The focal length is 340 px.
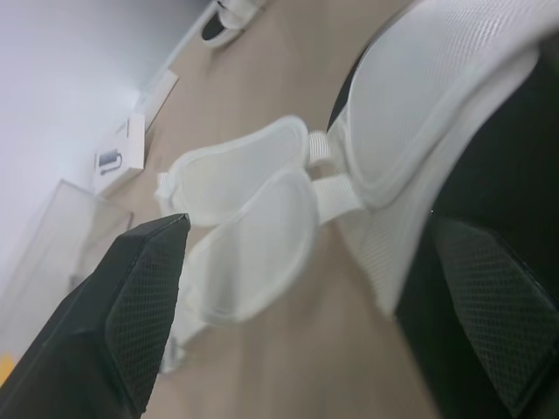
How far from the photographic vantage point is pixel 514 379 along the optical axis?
0.066m

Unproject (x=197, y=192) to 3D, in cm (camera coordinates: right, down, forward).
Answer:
(-4.2, -0.7, 17.1)

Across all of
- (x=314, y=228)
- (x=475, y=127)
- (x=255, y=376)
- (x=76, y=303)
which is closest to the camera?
(x=76, y=303)

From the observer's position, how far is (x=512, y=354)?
6.6 centimetres

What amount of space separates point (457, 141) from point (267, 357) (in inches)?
5.30

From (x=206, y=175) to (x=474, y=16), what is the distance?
0.126 meters

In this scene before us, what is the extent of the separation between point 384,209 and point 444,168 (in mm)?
23

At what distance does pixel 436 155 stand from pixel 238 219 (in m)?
0.081

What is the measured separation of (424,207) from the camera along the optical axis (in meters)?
0.090

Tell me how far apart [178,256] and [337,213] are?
5.3 centimetres

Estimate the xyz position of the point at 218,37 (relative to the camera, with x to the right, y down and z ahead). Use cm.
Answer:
(-8.6, -23.1, 46.7)

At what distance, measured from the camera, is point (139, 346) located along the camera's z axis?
0.066 meters

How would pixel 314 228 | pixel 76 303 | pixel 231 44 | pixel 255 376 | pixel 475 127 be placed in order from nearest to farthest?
pixel 76 303 → pixel 475 127 → pixel 314 228 → pixel 255 376 → pixel 231 44

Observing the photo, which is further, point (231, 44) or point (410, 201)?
point (231, 44)

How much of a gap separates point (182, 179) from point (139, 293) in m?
0.116

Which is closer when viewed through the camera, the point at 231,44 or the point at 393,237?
the point at 393,237

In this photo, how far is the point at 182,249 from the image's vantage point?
0.093 m

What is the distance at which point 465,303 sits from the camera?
8.3cm

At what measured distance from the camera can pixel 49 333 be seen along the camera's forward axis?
0.054m

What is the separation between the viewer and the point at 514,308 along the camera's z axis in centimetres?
6.6

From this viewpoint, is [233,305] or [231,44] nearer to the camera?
[233,305]

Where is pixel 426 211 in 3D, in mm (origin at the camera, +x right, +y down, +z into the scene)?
(38, 1, 90)

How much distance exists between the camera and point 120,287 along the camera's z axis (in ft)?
0.202
